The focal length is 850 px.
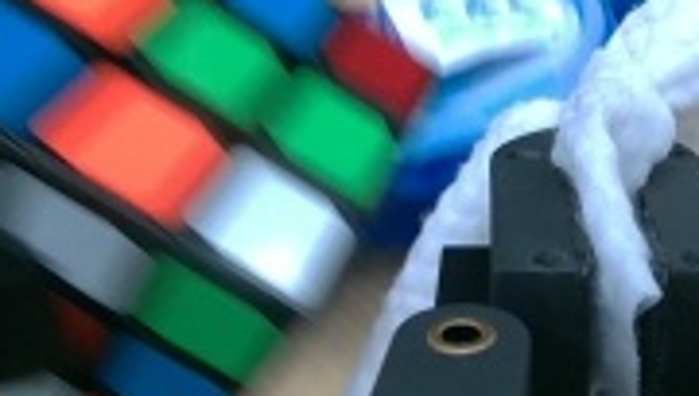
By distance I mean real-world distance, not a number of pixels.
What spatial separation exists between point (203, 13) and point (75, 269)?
3.7 centimetres

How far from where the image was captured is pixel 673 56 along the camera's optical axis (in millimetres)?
93

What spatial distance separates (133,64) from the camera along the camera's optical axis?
0.11 m

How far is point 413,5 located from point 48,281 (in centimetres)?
20.1

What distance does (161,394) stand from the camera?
11.7 cm

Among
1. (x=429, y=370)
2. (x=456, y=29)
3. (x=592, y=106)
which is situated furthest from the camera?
(x=456, y=29)

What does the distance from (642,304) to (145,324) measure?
2.42 inches

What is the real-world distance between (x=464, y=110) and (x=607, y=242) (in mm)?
193

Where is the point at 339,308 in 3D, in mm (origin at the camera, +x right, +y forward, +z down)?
(-2, 268, 34)

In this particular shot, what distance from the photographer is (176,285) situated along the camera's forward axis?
0.10 metres

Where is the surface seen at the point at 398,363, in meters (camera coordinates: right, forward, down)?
(0.004, 0.069, 0.013)

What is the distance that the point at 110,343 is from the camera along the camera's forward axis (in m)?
0.11

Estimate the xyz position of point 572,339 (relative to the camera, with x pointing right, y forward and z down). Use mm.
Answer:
(20, 75, 13)

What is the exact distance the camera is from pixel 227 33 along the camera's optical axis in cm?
11.8

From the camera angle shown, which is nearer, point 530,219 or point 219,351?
point 530,219

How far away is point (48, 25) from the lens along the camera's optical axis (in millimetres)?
109

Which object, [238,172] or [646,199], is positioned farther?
[238,172]

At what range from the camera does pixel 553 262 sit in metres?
0.08

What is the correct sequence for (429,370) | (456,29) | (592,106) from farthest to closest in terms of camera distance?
(456,29) → (592,106) → (429,370)

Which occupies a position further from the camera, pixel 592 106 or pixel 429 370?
pixel 592 106

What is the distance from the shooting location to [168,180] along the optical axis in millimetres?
102

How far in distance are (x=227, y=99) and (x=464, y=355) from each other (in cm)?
5.6
